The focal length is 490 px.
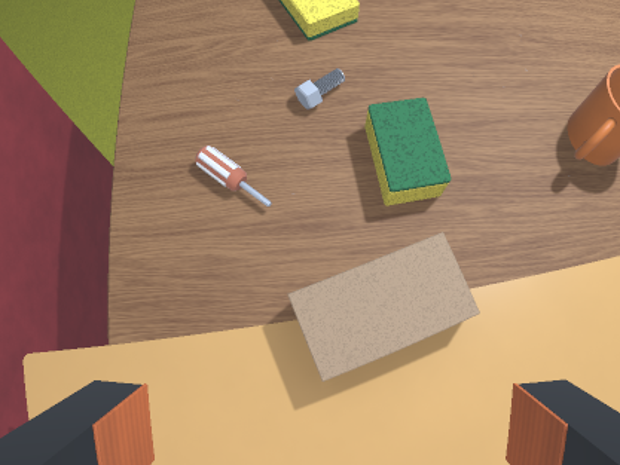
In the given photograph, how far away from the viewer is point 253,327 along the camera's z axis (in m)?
0.412

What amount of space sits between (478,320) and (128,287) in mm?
318

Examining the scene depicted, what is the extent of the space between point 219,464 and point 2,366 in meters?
0.418

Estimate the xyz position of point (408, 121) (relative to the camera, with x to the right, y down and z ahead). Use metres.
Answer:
(0.088, -0.100, 0.423)

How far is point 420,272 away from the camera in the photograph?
1.235ft

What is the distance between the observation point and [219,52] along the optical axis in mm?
497

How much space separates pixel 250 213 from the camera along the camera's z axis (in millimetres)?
444

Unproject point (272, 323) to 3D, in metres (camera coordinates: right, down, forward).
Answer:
(-0.032, 0.079, 0.415)

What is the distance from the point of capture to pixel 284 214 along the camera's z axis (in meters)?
0.443

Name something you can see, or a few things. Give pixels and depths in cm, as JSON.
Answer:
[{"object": "mug", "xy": [605, 112], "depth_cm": 38.9}, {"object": "sponge", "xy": [406, 150], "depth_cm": 41.4}, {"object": "box", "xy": [382, 306], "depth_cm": 37.0}, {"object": "bolt", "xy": [317, 89], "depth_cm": 45.1}, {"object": "screwdriver", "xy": [225, 171], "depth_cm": 43.1}]

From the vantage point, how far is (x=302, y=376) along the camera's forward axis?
0.399 metres

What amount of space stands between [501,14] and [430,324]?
1.276ft

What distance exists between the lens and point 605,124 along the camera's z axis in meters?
0.380

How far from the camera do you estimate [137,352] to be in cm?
40.6
